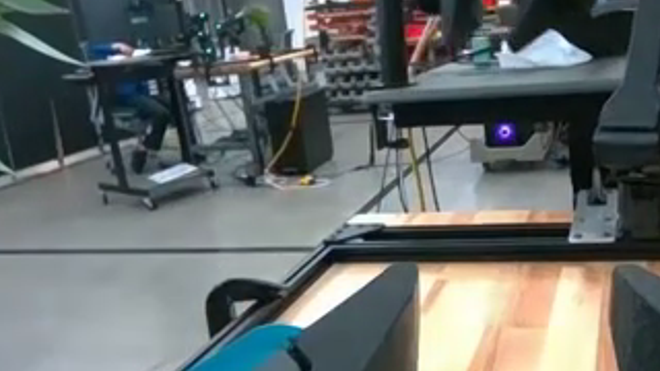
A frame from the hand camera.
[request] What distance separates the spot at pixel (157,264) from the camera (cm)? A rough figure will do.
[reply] It's 355 centimetres away.
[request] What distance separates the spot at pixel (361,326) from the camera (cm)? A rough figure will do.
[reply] It's 8 centimetres away.
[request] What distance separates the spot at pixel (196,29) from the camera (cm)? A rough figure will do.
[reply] It's 509 centimetres away.
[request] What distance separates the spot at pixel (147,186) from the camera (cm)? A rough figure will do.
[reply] It's 464 centimetres away.
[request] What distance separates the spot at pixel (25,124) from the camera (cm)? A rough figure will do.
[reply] It's 511 centimetres away.
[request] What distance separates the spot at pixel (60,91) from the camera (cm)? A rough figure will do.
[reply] It's 524 centimetres away.
